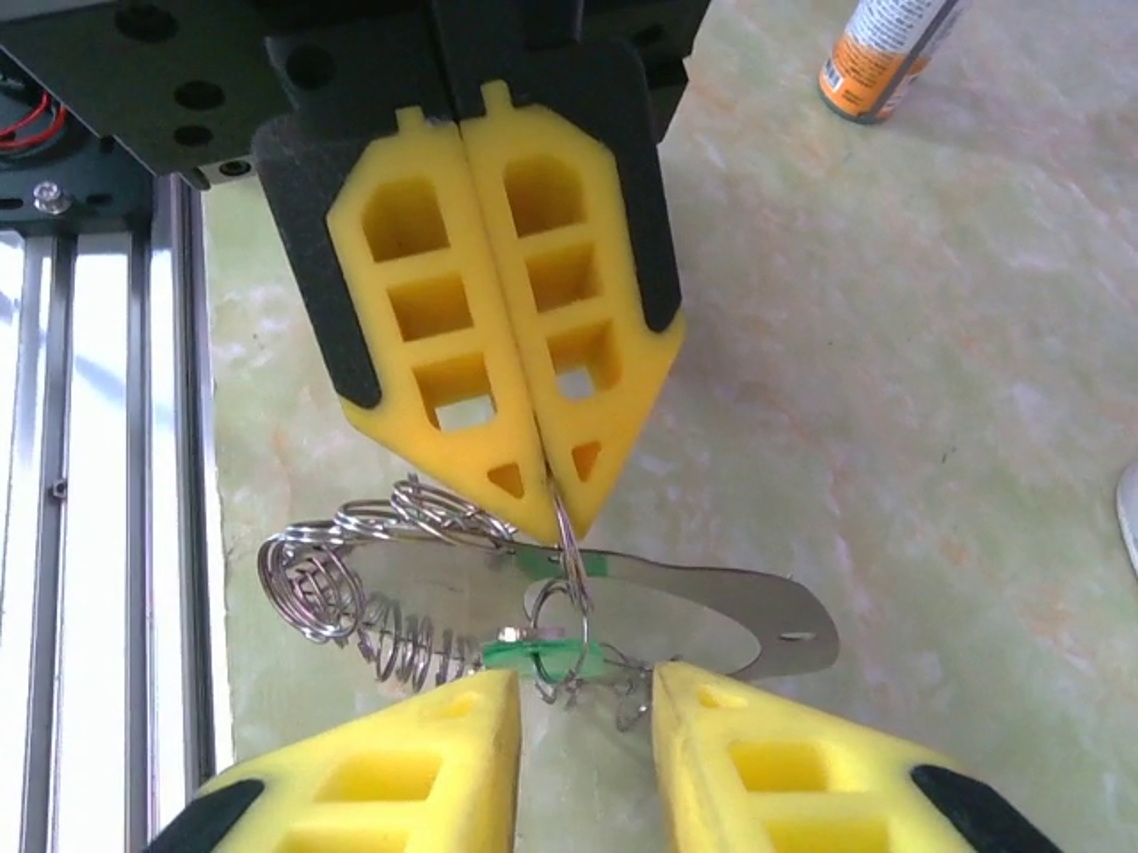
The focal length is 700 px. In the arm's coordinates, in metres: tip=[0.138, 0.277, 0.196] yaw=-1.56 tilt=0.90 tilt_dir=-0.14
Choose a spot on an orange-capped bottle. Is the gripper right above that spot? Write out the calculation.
Orange-capped bottle: at (881, 55)
Where the gripper would land: (492, 738)
Gap right in the picture ≈ 0.202 m
Gap up in the picture ≈ 0.349 m
Picture right, in the arm's axes = (cos(yaw), sin(yaw)) = (cos(-1.56), sin(-1.56)) = (0.011, -1.000)
Picture up, in the arm's axes = (-sin(yaw), cos(yaw)) = (1.000, 0.011)
Move = gap right · picture right + gap up · picture up = 0.202 · (0.011, -1.000) + 0.349 · (1.000, 0.011) = (0.351, -0.198) m
New position = tip + move = (0.138, 0.277) + (0.351, -0.198) = (0.489, 0.079) m
Length of the move = √(0.351² + (-0.198)²) = 0.403 m
Lined up (within 0.02 m)? 0.403 ≥ 0.02, so no
